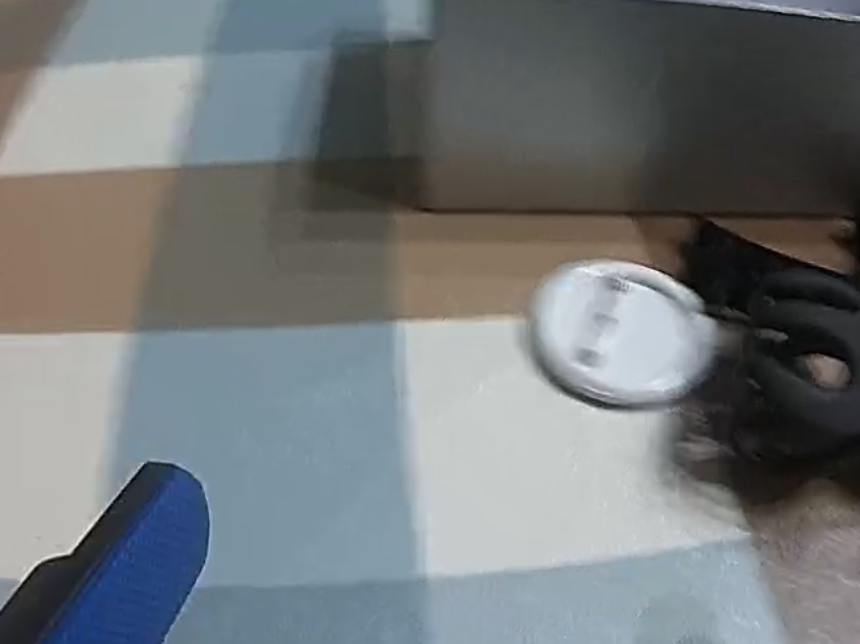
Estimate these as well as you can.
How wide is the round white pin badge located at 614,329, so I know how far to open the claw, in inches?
1.7 inches

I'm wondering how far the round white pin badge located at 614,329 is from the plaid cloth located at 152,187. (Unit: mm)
132 millimetres

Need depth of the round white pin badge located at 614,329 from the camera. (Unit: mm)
186 millimetres

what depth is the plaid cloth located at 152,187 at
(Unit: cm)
20.7 centimetres

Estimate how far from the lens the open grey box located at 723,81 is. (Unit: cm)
19.4 centimetres

